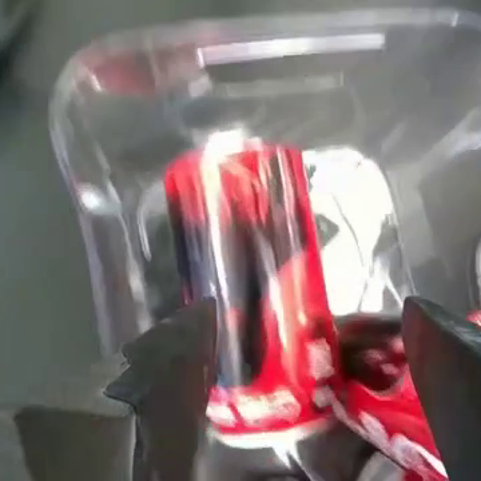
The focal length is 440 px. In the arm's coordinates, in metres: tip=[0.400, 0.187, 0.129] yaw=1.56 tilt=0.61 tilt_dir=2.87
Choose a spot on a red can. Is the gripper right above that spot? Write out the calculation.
Red can: pixel (249, 255)
Spot straight below the gripper: (263, 326)
Gap right in the picture ≈ -0.006 m
Gap up in the picture ≈ 0.028 m
Picture right, in the arm's axes = (cos(yaw), sin(yaw)) = (cos(1.56), sin(1.56)) = (0.011, 1.000)
Picture up, in the arm's axes = (-sin(yaw), cos(yaw)) = (-1.000, 0.011)
Move = gap right × picture right + gap up × picture up = -0.006 × (0.011, 1.000) + 0.028 × (-1.000, 0.011) = (-0.028, -0.006) m
Goal = tip + move = (0.400, 0.187) + (-0.028, -0.006) = (0.372, 0.181) m
Length of the move = √((-0.028)² + (-0.006)²) = 0.029 m
Lined up (within 0.02 m)? 0.029 ≥ 0.02, so no
